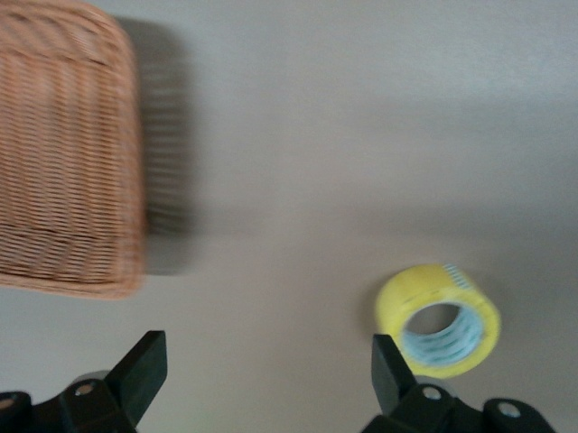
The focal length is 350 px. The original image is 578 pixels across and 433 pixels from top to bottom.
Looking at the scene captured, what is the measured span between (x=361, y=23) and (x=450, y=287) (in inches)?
9.88

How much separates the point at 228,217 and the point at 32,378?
355 mm

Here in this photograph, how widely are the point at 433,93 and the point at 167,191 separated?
0.269 meters

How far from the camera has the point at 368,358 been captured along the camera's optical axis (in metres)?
0.423

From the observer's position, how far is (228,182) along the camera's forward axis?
1.143 ft

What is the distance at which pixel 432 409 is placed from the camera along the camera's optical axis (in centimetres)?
9.8

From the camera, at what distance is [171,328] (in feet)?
1.364

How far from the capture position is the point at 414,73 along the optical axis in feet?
1.008

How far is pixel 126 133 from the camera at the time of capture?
270 millimetres

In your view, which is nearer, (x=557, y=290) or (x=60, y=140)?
(x=60, y=140)

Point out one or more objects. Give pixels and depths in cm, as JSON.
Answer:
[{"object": "tape", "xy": [438, 317], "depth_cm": 40.1}]

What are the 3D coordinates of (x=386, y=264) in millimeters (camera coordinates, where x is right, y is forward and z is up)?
(103, 378, -48)

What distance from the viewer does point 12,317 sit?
0.420m

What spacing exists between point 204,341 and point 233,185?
201mm

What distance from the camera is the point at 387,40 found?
299mm

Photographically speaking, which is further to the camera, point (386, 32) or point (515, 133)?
point (515, 133)

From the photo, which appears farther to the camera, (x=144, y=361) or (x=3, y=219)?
(x=3, y=219)

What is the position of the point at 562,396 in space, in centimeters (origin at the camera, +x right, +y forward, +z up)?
(33.2, 42.8, -21.7)
